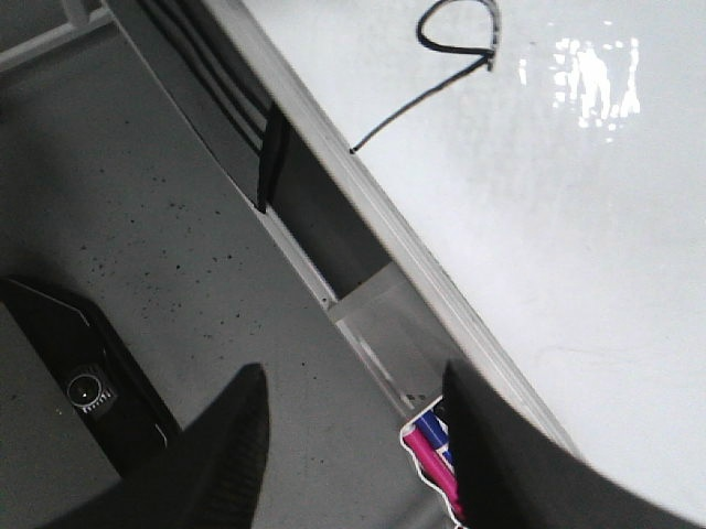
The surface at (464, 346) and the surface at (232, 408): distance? 8.9 inches.
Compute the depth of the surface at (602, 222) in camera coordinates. 9.9 inches.
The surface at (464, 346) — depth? 11.9 inches.
